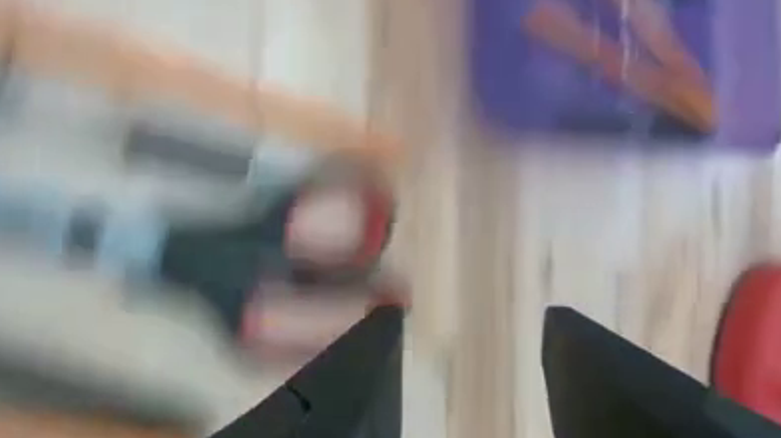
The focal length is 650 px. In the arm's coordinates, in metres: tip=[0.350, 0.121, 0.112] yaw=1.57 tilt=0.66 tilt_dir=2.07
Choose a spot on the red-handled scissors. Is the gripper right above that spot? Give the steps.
Red-handled scissors: at (273, 245)
Going straight down, the gripper lands at: (231, 257)
Error right in the image ~ 0.015 m
Error up in the image ~ 0.004 m
Image right, in the arm's axes = (cos(yaw), sin(yaw)) = (cos(1.57), sin(1.57)) = (0.001, 1.000)
Image up, in the arm's axes = (-sin(yaw), cos(yaw)) = (-1.000, 0.001)
Move = error right * image right + error up * image up = 0.015 * (0.001, 1.000) + 0.004 * (-1.000, 0.001) = (-0.004, 0.015) m
Target = tip + move = (0.350, 0.121) + (-0.004, 0.015) = (0.346, 0.136) m
Distance to move = sqrt((-0.004)**2 + 0.015**2) = 0.016 m
Lined up (within 0.02 m)? 0.016 < 0.02, so yes
